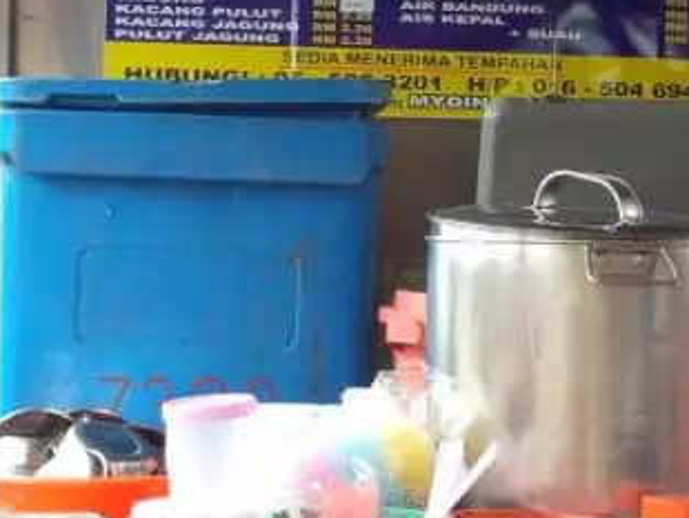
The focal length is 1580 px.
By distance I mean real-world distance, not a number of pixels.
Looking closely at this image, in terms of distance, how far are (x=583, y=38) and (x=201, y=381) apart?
4.72 feet

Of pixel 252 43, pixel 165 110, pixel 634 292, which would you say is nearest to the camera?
pixel 634 292

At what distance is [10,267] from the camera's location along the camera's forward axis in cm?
327

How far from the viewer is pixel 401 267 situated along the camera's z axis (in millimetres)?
3990

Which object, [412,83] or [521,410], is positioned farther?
[412,83]

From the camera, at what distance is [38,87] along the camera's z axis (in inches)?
126

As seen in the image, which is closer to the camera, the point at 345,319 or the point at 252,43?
the point at 345,319

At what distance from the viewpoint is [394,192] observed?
4.01m

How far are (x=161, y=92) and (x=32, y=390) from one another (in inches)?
25.9

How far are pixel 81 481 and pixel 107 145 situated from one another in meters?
1.16

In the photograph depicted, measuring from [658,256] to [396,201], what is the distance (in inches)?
83.5

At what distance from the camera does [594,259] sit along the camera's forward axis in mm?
1900

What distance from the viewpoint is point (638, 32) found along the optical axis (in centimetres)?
402

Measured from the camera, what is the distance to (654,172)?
345 centimetres

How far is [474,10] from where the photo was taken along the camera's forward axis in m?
3.97

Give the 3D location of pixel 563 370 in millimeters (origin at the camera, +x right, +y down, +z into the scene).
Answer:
(266, 135, 1914)

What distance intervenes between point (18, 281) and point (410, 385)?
3.95ft

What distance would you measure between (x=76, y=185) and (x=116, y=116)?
167 mm

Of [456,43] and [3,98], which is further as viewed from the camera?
[456,43]

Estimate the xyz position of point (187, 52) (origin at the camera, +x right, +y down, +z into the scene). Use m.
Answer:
(-0.39, -0.52, 3.95)

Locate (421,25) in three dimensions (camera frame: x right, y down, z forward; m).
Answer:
(0.19, -0.59, 3.97)

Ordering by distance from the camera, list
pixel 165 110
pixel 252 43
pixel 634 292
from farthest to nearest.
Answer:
pixel 252 43 > pixel 165 110 > pixel 634 292

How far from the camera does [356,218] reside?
3.29 meters
